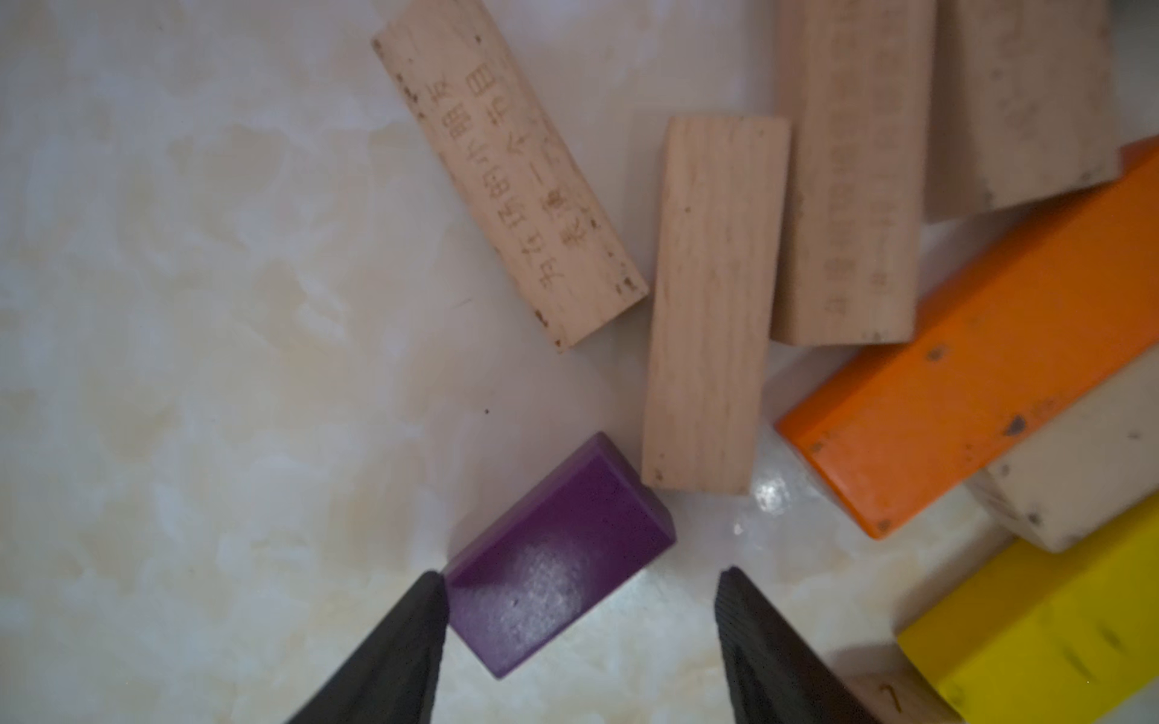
Is the plain wood block seen at (444, 51)'s center x pixel coordinate greater than the orange block seen at (1044, 315)'s?

no

Suppose the plain wood block seen at (444, 51) and the orange block seen at (1044, 315) trade spots. Would the plain wood block seen at (444, 51) then be the one farther left in the image?

no

